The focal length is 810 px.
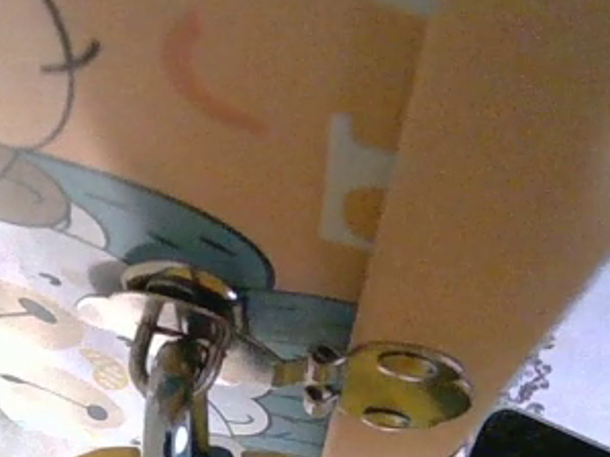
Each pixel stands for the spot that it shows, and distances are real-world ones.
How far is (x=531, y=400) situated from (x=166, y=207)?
2.329 feet

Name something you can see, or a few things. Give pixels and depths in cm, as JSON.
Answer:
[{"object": "key", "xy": [170, 407], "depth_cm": 6.8}]

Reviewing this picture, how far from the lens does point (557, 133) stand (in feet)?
0.156

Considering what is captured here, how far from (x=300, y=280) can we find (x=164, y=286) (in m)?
0.013

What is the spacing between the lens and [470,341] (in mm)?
69

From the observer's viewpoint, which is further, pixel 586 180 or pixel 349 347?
pixel 349 347

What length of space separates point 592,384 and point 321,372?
70.0 centimetres

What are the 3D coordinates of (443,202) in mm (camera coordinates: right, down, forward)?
(9, -2, 55)

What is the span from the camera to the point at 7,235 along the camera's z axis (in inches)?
2.94

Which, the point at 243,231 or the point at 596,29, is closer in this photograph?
the point at 596,29

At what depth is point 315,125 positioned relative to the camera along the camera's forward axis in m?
0.051

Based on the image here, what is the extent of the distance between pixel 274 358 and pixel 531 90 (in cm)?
4.8

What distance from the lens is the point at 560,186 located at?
51 millimetres

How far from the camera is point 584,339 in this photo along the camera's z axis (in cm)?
73.4

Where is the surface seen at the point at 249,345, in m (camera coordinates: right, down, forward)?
(-0.006, 0.012, 0.084)

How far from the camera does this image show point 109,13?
46 millimetres

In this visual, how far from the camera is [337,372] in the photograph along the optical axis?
0.258 feet
